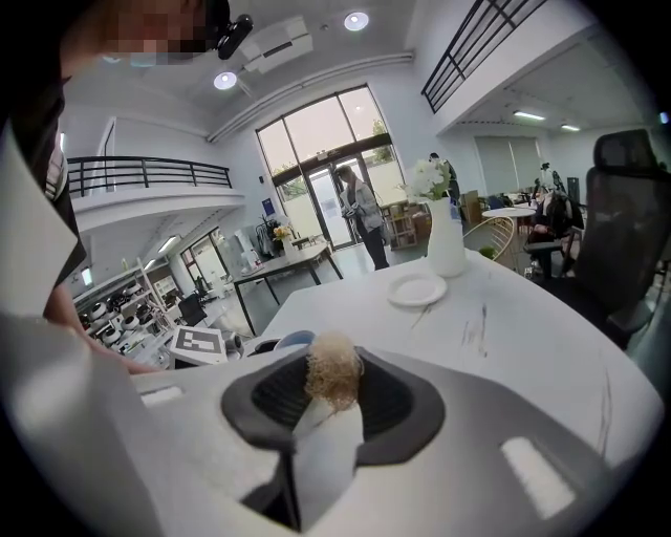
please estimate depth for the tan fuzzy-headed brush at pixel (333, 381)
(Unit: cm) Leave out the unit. 7.7
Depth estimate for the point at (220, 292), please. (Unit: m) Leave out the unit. 4.382
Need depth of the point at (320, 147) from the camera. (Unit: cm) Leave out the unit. 355.0
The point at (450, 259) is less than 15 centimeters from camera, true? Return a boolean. False
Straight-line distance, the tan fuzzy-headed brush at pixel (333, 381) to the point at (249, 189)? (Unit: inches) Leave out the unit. 203.2
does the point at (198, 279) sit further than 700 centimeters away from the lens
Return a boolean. False
